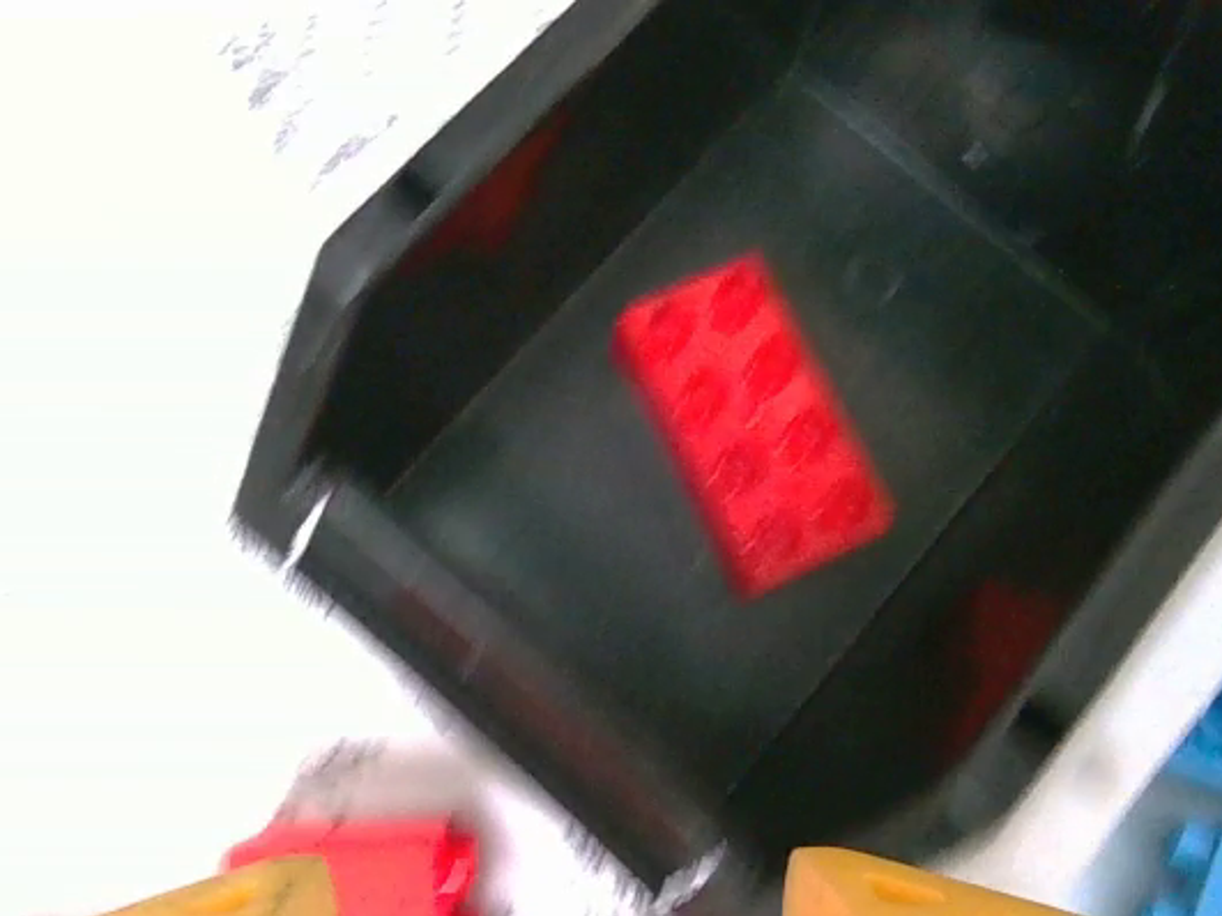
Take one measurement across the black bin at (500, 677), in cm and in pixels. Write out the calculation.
True size ≈ 11.8 cm
Opposite edges: (518, 53), (1153, 617)
Apparent size = √((1153 − 518)² + (617 − 53)²) = 849 px
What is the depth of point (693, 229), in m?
0.206
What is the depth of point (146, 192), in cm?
20.7
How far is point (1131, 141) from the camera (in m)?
0.169
